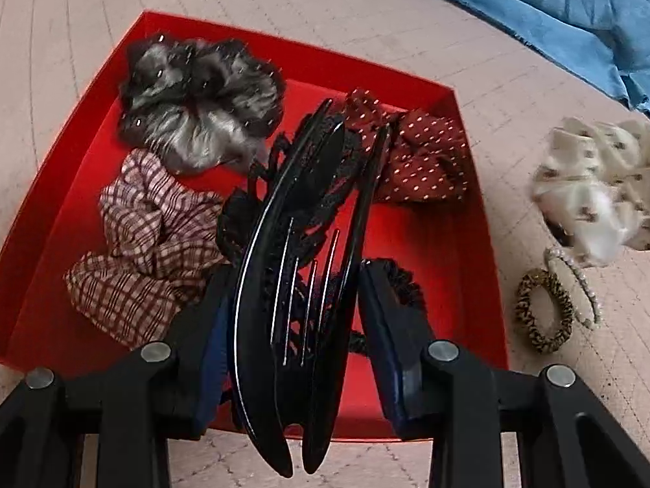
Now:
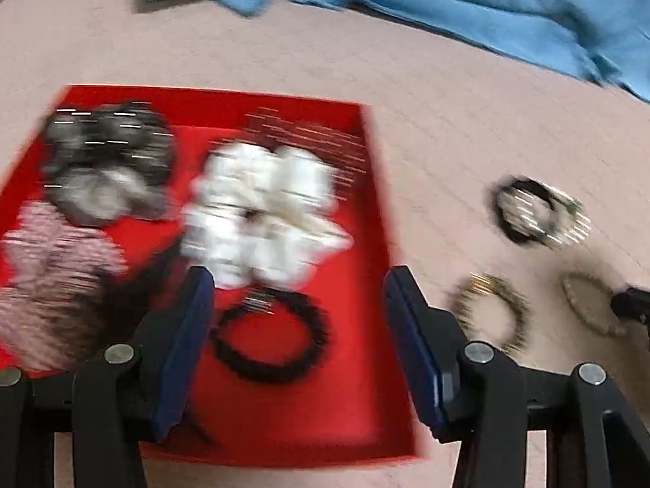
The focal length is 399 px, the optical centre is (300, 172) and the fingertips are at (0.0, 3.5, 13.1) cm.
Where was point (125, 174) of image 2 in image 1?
[224, 120]
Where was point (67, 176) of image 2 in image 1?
[158, 114]
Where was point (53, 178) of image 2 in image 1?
[140, 113]
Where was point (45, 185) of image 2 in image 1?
[133, 121]
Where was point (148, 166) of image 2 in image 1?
[249, 115]
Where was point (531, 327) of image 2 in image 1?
[571, 323]
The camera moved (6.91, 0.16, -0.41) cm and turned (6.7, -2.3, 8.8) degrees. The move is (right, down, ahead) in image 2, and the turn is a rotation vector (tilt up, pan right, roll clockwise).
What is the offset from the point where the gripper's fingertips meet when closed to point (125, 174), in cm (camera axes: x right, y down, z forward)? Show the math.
In image 1: (224, 120)
Lens distortion: too large to triangulate
Depth by eye ≈ 21.9 cm
Right of the camera ≈ -10.3 cm
Down from the camera ≈ 0.1 cm
From the fingertips = (right, down, depth) - fingertips = (-10.3, 0.1, 21.9) - (0.0, 3.5, 13.1) = (-10.3, -3.4, 8.8) cm
Between the fingers? no
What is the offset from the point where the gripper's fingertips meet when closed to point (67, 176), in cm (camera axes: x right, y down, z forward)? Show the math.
In image 1: (158, 114)
Lens distortion: too large to triangulate
Depth by eye ≈ 20.8 cm
Right of the camera ≈ -13.9 cm
Down from the camera ≈ 0.3 cm
From the fingertips = (right, down, depth) - fingertips = (-13.9, 0.3, 20.8) - (0.0, 3.5, 13.1) = (-13.9, -3.2, 7.7) cm
Between the fingers? no
